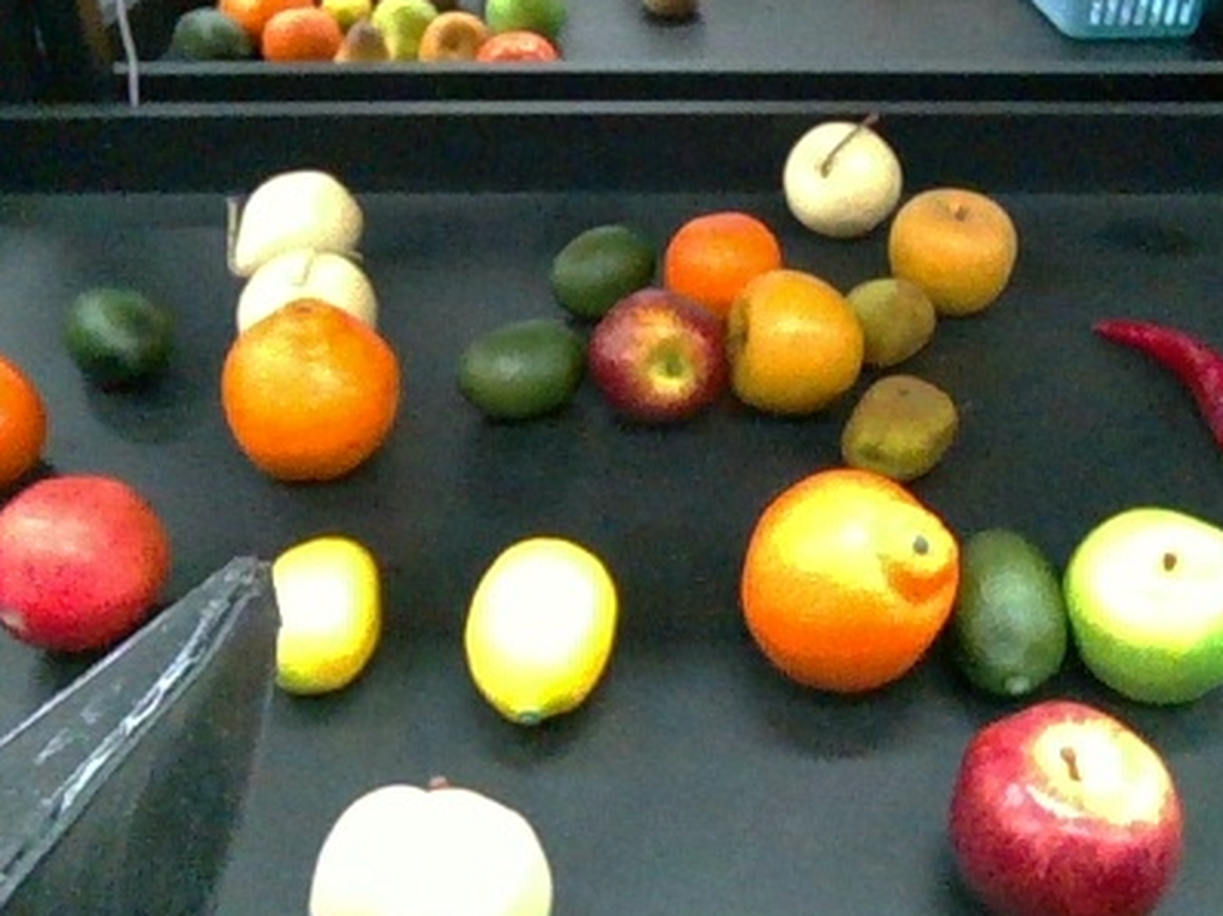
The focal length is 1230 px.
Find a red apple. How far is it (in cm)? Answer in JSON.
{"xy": [1067, 828], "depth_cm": 43.2}
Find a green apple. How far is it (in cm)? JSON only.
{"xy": [1163, 588], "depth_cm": 54.4}
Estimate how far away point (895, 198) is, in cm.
96.8
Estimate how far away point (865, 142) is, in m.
0.957
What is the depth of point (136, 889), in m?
0.079
